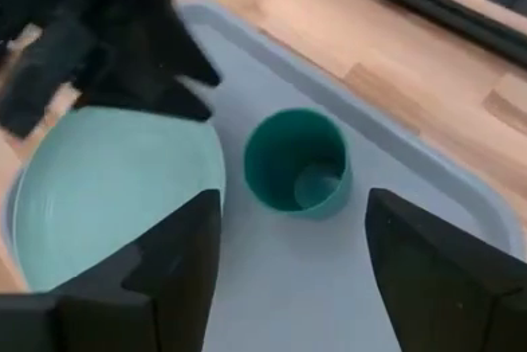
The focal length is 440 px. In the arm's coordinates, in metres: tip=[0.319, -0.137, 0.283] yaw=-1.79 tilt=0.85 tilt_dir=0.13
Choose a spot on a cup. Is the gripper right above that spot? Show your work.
Cup: pixel (297, 159)
Where the gripper would land: (394, 295)
Gap right in the picture ≈ -0.069 m
Gap up in the picture ≈ 0.116 m
Picture right, in the arm's axes = (cos(yaw), sin(yaw)) = (cos(-1.79), sin(-1.79)) = (-0.217, -0.976)
Picture up, in the arm's axes = (-sin(yaw), cos(yaw)) = (0.976, -0.217)
Move = gap right × picture right + gap up × picture up = -0.069 × (-0.217, -0.976) + 0.116 × (0.976, -0.217) = (0.128, 0.042) m
New position = tip + move = (0.319, -0.137) + (0.128, 0.042) = (0.447, -0.095) m
Length of the move = √(0.128² + 0.042²) = 0.135 m
Lined up (within 0.02 m)? 0.135 ≥ 0.02, so no
